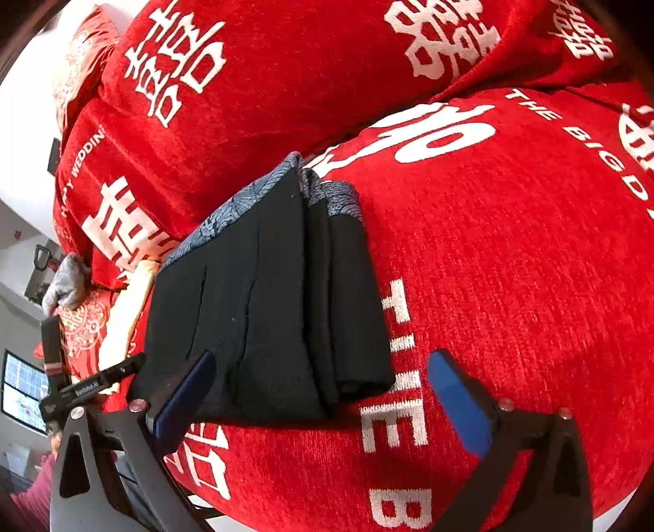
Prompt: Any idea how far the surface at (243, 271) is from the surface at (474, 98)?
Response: 14.5 inches

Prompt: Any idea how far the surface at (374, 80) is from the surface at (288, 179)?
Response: 9.8 inches

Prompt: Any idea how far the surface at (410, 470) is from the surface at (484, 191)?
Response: 7.9 inches

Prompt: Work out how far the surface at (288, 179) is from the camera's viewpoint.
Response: That's 6.8 inches.

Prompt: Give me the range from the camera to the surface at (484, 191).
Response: Around 6.3 inches.

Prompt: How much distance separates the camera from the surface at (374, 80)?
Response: Roughly 10.5 inches from the viewpoint.

